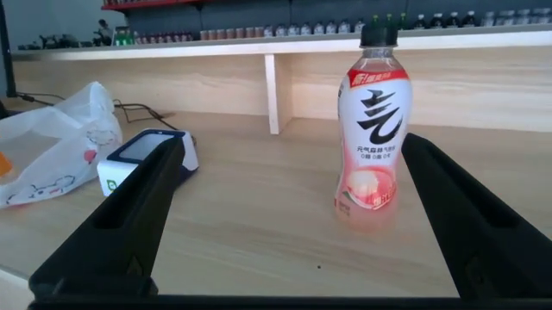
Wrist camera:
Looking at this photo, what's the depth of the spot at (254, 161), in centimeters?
48.1 centimeters
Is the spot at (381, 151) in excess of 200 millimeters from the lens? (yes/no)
Yes
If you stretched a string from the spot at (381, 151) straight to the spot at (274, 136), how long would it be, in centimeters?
33.2 centimeters
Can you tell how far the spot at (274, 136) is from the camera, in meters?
0.568 meters
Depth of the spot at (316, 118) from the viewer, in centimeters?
62.6 centimeters
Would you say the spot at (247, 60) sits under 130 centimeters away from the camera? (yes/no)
Yes
